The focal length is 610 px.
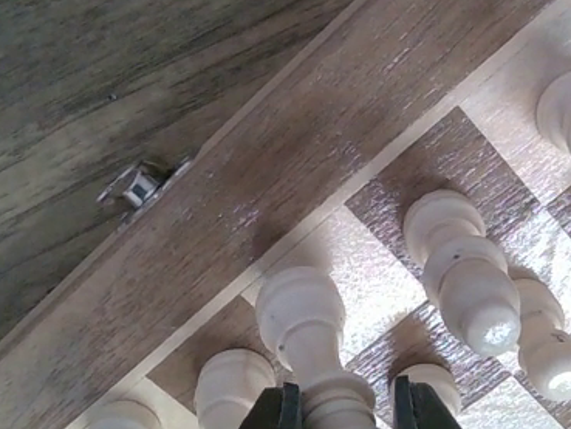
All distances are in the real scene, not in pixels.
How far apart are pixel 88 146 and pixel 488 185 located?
3.67 inches

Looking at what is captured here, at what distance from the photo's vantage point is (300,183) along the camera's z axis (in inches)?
4.91

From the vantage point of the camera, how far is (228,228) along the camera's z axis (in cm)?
12.9

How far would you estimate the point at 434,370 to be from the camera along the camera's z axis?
0.138 m

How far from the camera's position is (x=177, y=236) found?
0.130 meters

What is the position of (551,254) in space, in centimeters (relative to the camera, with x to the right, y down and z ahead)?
(5.8, 0.9, 12.8)

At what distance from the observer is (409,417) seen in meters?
0.077

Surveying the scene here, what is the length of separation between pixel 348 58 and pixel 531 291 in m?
0.063

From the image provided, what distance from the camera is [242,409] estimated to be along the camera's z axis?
0.126 m

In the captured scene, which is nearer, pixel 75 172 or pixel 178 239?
pixel 178 239

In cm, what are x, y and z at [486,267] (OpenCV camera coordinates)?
(3.2, 0.8, 9.4)

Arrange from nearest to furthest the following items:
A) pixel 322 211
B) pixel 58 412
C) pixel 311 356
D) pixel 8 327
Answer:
pixel 311 356
pixel 322 211
pixel 58 412
pixel 8 327

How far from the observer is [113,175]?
152mm

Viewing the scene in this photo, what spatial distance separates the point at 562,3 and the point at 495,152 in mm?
31

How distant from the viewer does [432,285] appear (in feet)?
0.339

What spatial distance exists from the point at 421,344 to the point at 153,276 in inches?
2.43

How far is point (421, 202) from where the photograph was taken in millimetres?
122

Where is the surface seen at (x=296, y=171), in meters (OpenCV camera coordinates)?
(0.002, -0.009, 0.124)

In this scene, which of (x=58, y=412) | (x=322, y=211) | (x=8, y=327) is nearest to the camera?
(x=322, y=211)

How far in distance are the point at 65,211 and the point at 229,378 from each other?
6.0cm

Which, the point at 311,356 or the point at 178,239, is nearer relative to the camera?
the point at 311,356

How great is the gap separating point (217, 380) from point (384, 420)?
6.3 cm

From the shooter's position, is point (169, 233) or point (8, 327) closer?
point (169, 233)
